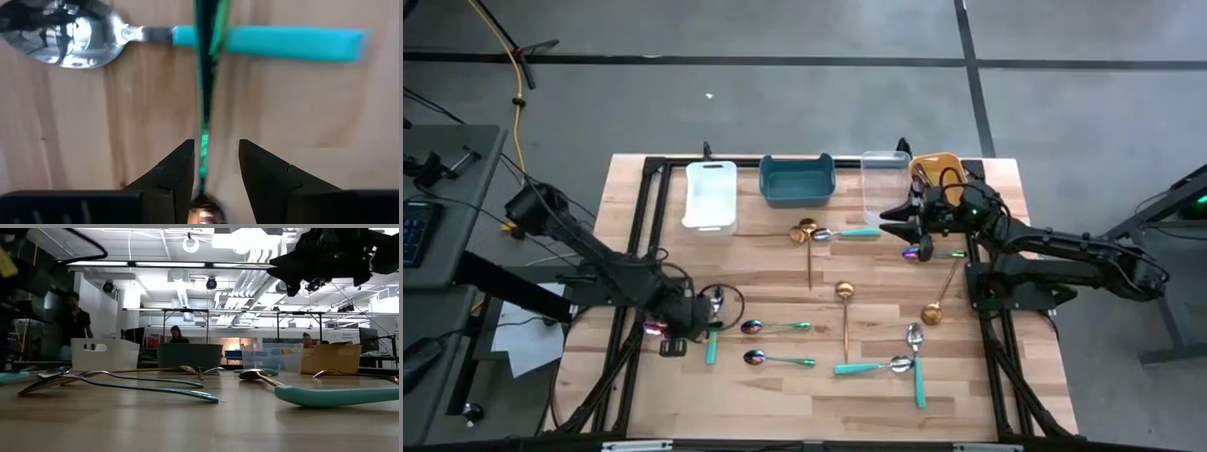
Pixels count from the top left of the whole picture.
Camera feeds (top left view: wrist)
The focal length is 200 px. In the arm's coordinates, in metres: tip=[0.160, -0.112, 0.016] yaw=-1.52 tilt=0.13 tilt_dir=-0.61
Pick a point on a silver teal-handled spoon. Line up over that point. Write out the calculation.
Silver teal-handled spoon: pixel (62, 40)
Going straight down, the gripper lands at: (211, 129)
Error right in the image ≈ -0.084 m
Error up in the image ≈ 0.057 m
Image right, in the arm's axes = (cos(yaw), sin(yaw)) = (cos(-1.52), sin(-1.52)) = (0.051, -0.999)
Image up, in the arm's axes = (-sin(yaw), cos(yaw)) = (0.999, 0.051)
Move = error right × image right + error up × image up = -0.084 × (0.051, -0.999) + 0.057 × (0.999, 0.051) = (0.053, 0.087) m
Target = tip + move = (0.160, -0.112) + (0.053, 0.087) = (0.213, -0.025) m
Distance to move = √(0.053² + 0.087²) = 0.102 m
Lined up to begin with (within 0.02 m)? 0.102 ≥ 0.02, so no
